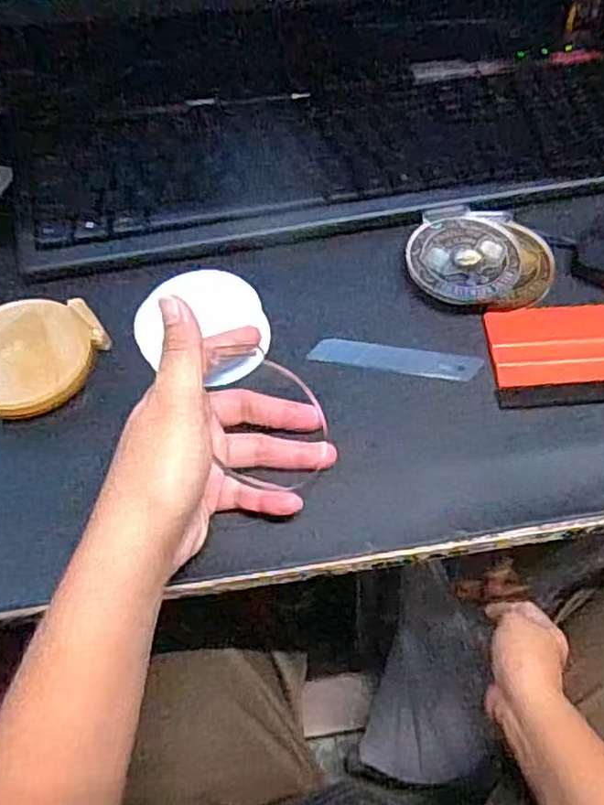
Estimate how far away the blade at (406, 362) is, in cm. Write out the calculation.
Endpoints: (313, 348), (480, 371)
Physical size ~ 10.2 cm
Apparent size = sqrt((480 - 313)**2 + (371 - 348)**2) = 169 px
Focal length ~ 690 px
Distance = focal length * physical size / apparent size = 690 * 10.2 / 169 = 41.6 cm
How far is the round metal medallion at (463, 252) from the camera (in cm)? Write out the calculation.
Endpoints: (404, 258), (521, 258)
Physical size ~ 7.7 cm
Apparent size = 521 - 404 = 117 px
Distance = focal length * physical size / apparent size = 690 * 7.7 / 117 = 45.4 cm
